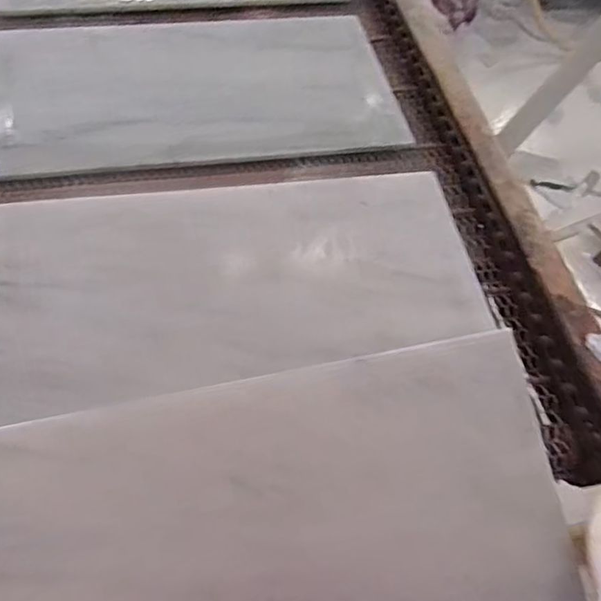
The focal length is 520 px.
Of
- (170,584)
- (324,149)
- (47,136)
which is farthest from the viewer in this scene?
(324,149)

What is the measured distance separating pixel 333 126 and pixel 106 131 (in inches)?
12.85

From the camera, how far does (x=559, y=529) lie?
1.954 ft

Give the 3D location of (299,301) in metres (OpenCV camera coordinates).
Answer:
(-0.004, 0.004, 0.621)

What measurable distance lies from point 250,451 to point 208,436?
1.91 inches

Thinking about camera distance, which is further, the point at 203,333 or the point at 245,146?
the point at 245,146

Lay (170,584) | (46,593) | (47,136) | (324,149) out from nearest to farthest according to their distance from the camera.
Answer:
(46,593) < (170,584) < (47,136) < (324,149)

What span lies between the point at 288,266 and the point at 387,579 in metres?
0.37

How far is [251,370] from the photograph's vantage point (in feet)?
1.87

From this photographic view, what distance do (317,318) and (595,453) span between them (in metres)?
0.34

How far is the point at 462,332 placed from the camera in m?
0.64

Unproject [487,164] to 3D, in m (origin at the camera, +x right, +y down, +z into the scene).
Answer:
(0.263, -0.190, 0.816)

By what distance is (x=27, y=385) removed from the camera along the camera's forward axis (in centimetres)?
51.4

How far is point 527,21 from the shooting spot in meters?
2.24

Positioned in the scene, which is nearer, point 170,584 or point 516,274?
point 170,584

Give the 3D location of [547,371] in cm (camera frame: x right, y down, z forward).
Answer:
(28.7, 8.8, 65.3)

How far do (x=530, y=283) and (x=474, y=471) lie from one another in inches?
10.00

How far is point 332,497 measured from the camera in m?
0.56

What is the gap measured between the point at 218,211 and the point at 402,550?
0.44 meters

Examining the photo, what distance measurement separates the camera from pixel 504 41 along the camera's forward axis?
7.557 feet

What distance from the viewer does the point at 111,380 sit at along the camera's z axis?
537 millimetres

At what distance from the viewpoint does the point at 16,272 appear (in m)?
0.57

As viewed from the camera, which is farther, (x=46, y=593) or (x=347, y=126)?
(x=347, y=126)
